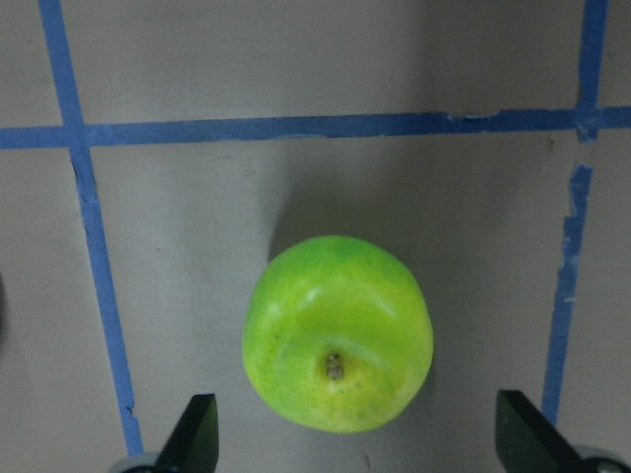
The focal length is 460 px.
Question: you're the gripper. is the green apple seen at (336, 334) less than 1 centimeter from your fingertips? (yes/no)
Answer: no

